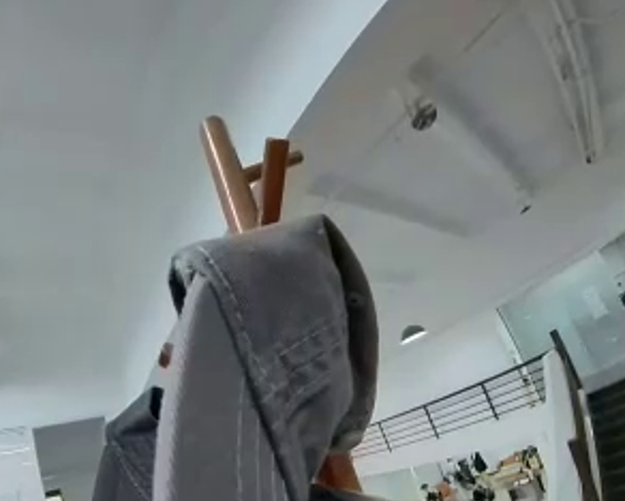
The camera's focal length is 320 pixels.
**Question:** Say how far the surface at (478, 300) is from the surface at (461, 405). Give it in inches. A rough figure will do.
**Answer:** Roughly 84 inches

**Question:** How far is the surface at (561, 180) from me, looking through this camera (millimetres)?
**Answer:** Roughly 4428 millimetres

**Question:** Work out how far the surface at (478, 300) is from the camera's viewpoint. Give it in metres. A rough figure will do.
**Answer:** Roughly 6.13 metres

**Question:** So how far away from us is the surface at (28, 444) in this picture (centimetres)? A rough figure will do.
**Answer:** Roughly 228 centimetres

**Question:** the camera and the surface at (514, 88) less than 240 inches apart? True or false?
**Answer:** True

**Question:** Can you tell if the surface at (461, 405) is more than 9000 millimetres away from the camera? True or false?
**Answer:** False

